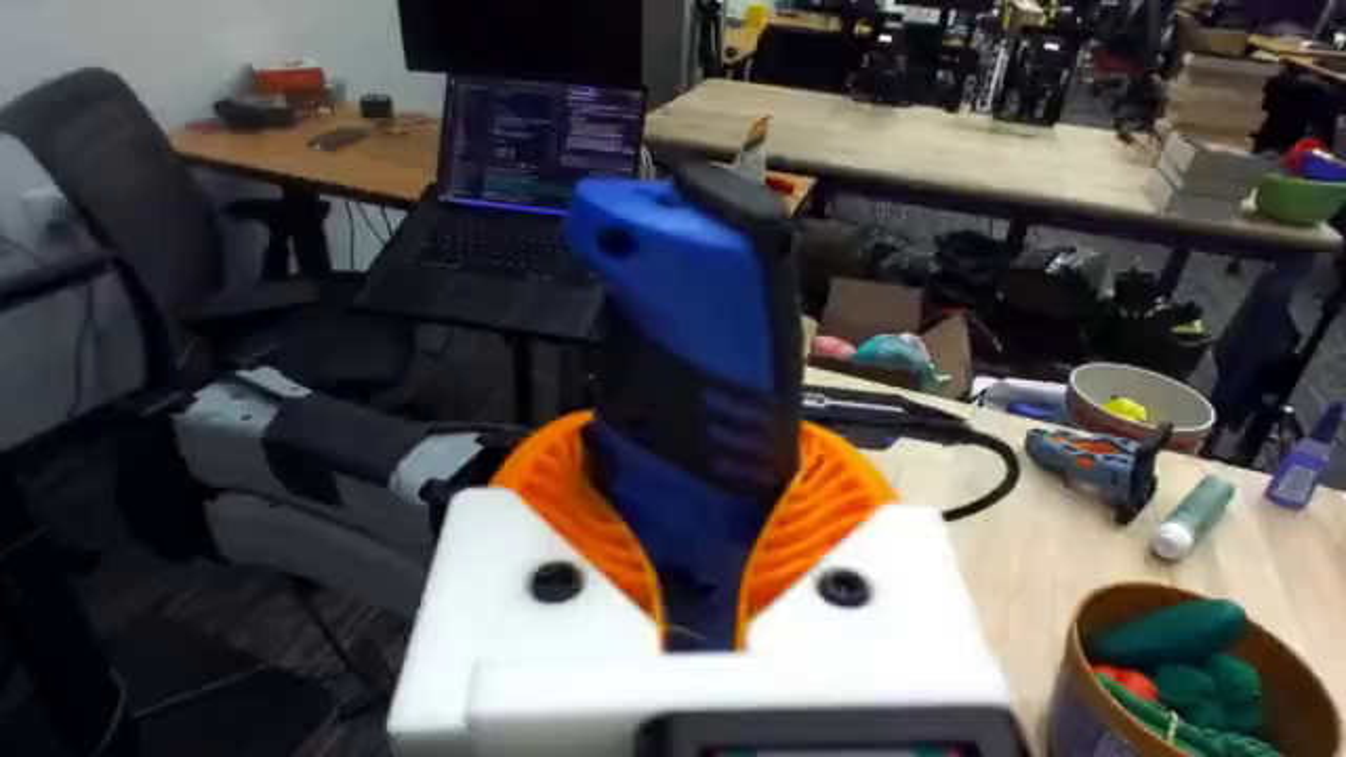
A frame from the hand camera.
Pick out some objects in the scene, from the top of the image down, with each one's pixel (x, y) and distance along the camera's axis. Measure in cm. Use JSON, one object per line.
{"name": "black office chair", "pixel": [798, 57], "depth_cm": 362.2}
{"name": "cardboard box", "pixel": [297, 74], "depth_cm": 210.0}
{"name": "black monitor", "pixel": [505, 144], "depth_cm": 113.9}
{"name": "cardboard box", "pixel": [1191, 160], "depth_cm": 187.7}
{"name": "black office chair", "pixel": [118, 171], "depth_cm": 144.5}
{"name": "cardboard box", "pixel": [1164, 194], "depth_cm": 194.6}
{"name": "green bowl", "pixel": [1288, 200], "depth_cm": 185.5}
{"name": "black laptop", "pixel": [484, 247], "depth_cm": 109.5}
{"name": "cardboard box", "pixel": [854, 312], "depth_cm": 117.0}
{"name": "wooden bowl", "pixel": [1174, 402], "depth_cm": 89.5}
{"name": "purple bottle", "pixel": [1296, 476], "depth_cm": 74.5}
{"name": "green tube", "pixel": [1208, 501], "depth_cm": 70.9}
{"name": "dark green vegetable", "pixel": [1191, 631], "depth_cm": 48.3}
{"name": "dark green vegetable", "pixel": [1237, 682], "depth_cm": 46.6}
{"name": "dark green vegetable", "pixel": [1178, 686], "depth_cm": 47.5}
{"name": "wooden bowl", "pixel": [1302, 720], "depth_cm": 44.5}

